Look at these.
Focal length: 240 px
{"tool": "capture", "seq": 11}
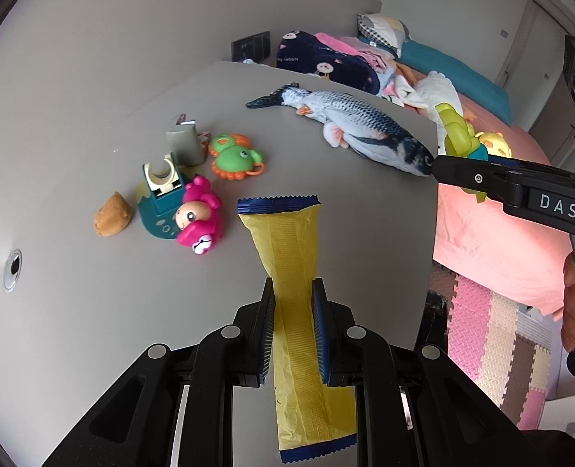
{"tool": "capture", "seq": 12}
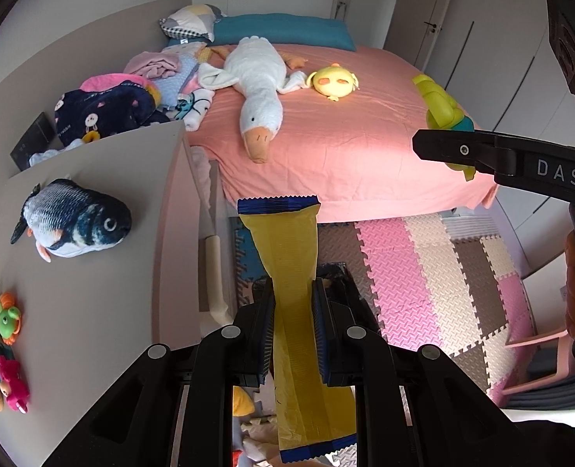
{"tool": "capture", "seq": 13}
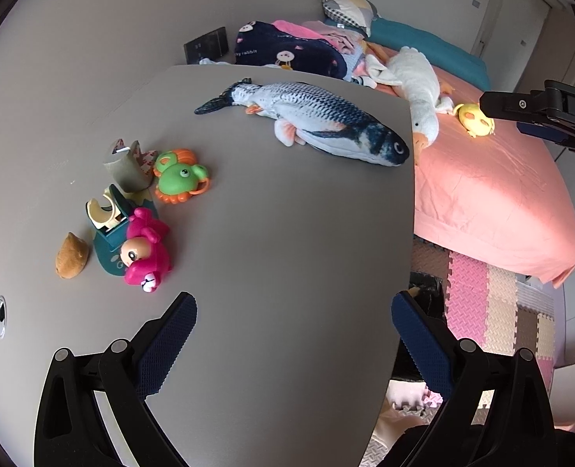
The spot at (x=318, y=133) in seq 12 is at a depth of 75.7cm.
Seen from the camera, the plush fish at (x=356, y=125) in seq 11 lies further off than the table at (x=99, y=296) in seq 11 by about 7.4cm.
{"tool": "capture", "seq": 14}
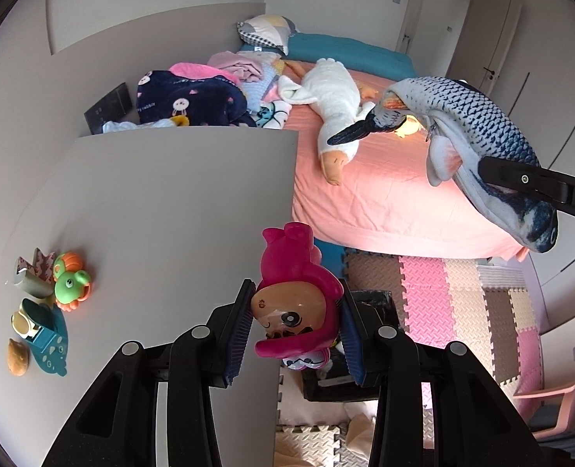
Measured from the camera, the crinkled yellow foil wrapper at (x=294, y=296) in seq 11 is 10.8cm away.
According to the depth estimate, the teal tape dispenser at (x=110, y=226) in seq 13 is 17.0cm from the camera.
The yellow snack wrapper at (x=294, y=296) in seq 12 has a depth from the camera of 10.9cm.
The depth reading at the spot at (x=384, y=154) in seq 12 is 79.9cm.
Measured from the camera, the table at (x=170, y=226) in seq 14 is 23.8cm away.
